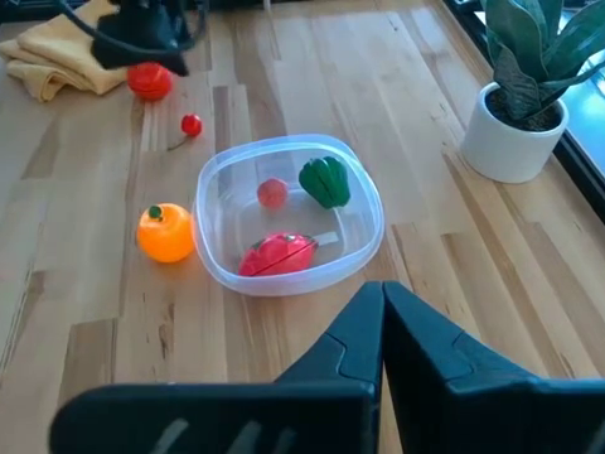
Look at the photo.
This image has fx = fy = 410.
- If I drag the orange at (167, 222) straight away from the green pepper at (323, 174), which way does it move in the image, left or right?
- Left
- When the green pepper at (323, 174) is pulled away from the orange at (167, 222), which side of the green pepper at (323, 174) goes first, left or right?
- Right
